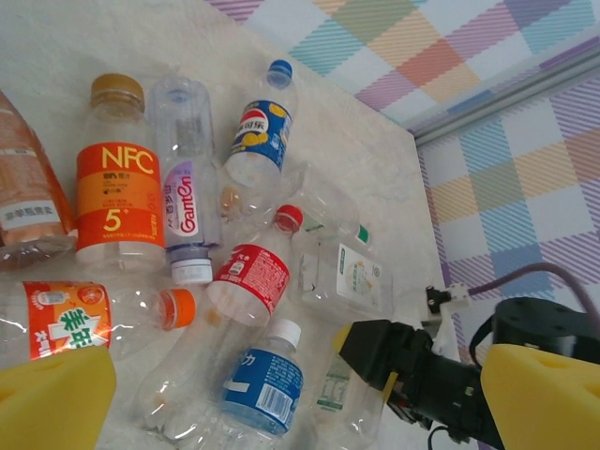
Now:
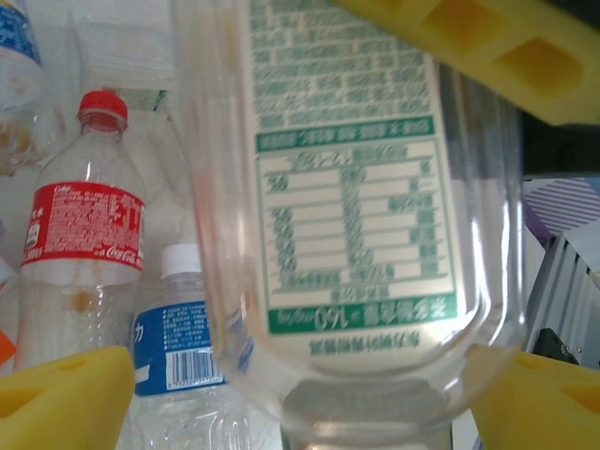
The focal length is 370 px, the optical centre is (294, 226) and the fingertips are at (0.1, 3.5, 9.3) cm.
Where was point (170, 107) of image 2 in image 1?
[322, 238]
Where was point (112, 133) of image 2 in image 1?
[287, 232]
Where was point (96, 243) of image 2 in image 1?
[267, 294]
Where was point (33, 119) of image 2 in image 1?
[251, 197]
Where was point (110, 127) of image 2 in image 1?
[287, 228]
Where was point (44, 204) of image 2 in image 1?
[251, 255]
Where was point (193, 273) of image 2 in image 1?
[291, 344]
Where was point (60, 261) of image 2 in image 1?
[247, 292]
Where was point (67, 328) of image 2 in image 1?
[205, 331]
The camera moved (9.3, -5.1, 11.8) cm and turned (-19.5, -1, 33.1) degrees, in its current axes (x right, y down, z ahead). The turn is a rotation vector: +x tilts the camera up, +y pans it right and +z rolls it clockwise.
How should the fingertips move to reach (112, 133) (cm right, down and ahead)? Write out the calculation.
Same point in image 1: (287, 232)
Lens distortion: small
Without the rotation = (287, 232) rotated by (19.5, 1, -33.1) degrees = (261, 110)
Disparity in x = 261 − 112 = 149 px
Pixels from centre = 261 − 294 = -33 px
Depth = (focal length × move right − pixels from centre × move ahead) ÷ disparity = (370 × 9.3 − (-33) × 11.8) ÷ 149 = (3441 − (-389.4)) ÷ 149 = 3830.4 ÷ 149 = 25.7 cm
Right of the camera ≈ -12.8 cm
Down from the camera ≈ -6.5 cm
From the fingertips = (right, down, depth) − fingertips = (-12.8, -6.5, 25.7) − (0.1, 3.5, 9.3) = (-12.9, -10.0, 16.4) cm
Would the fingertips close on that exact spot? no
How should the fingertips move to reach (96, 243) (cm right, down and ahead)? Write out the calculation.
Same point in image 1: (267, 294)
Lens distortion: small
Without the rotation = (267, 294) rotated by (19.5, 1, -33.1) degrees = (279, 176)
Disparity in x = 279 − 96 = 183 px
Pixels from centre = 279 − 294 = -15 px
Depth = (focal length × move right − pixels from centre × move ahead) ÷ disparity = (370 × 9.3 − (-15) × 11.8) ÷ 183 = (3441 − (-177)) ÷ 183 = 3618 ÷ 183 = 19.8 cm
Right of the camera = (x − centre x) × depth ÷ focal length = (96 − 294) × 19.8 ÷ 370 = -10.6 cm
Down from the camera = (y − centre y) × depth ÷ focal length = (243 − 226) × 19.8 ÷ 370 = 0.9 cm
From the fingertips = (right, down, depth) − fingertips = (-10.6, 0.9, 19.8) − (0.1, 3.5, 9.3) = (-10.7, -2.6, 10.5) cm
Would the fingertips close on that exact spot? no
